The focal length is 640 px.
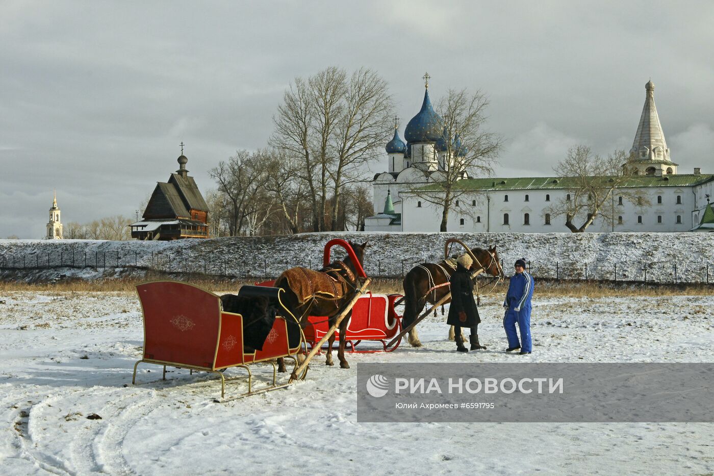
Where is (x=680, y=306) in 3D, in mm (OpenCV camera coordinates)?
(10527, 2243, 20969)

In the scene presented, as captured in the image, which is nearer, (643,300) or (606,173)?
(643,300)

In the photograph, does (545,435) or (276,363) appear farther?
(276,363)

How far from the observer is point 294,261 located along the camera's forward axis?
44562 mm

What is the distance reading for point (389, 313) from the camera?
1195 cm

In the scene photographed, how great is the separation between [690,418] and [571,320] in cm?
1013

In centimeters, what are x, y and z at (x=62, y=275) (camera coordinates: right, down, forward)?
(-2129, 270, 4659)

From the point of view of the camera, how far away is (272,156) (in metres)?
70.8

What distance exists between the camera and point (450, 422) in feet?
23.4

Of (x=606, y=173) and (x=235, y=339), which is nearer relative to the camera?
(x=235, y=339)

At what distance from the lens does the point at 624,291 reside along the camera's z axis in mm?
30906

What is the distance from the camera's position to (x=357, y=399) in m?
8.10

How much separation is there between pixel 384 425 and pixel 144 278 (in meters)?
40.0

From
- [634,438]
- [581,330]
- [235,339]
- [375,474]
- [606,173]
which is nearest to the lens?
[375,474]

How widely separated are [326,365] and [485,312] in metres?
11.1

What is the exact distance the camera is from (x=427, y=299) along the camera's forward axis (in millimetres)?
12773

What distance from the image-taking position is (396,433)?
6.59 metres

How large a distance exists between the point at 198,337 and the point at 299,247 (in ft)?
129

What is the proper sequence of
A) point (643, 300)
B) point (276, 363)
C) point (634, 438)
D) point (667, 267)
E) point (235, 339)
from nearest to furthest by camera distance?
point (634, 438)
point (235, 339)
point (276, 363)
point (643, 300)
point (667, 267)

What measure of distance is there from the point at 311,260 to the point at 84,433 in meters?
38.0

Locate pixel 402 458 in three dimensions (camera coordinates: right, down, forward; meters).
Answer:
(0.40, 1.96, 5.71)

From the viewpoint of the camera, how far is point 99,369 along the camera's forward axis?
9.73 meters

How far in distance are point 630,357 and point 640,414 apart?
12.7 feet
